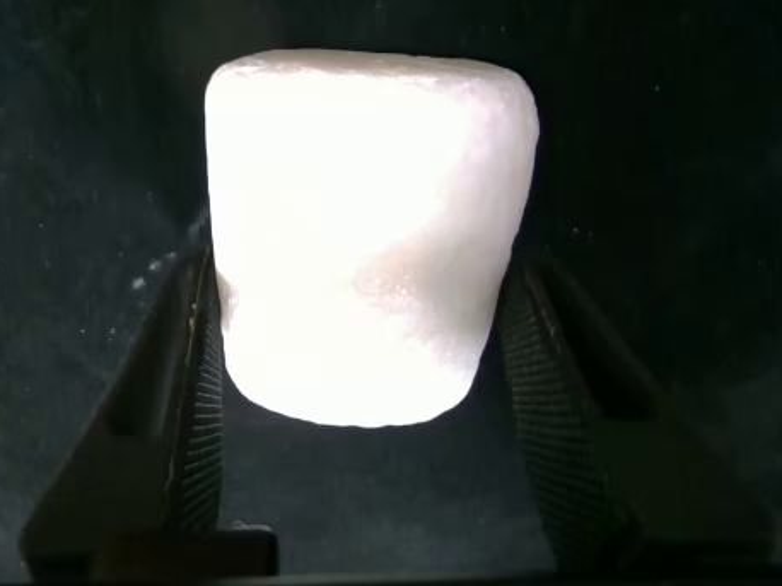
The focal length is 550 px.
### What's the grasp width for the white soap bar at column 373, row 147?
6.0 cm

### Could you estimate how far the white soap bar at column 373, row 147 is from the camera?
9.8 cm

